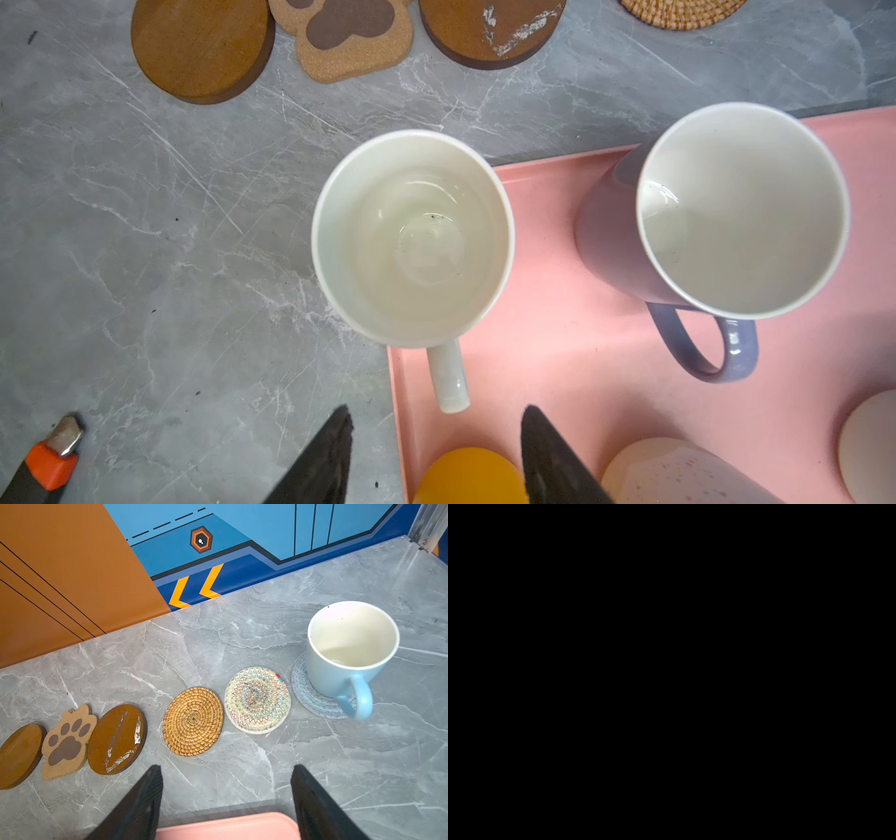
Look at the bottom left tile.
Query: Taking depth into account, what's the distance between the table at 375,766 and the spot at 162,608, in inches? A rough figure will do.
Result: roughly 20 in
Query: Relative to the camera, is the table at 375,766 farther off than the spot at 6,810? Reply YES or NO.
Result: NO
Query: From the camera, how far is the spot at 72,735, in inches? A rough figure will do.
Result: roughly 15 in
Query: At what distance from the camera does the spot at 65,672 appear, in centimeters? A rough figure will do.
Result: roughly 47 cm
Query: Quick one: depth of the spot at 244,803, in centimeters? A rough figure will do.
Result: roughly 25 cm
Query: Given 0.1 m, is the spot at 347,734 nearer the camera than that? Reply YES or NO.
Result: NO
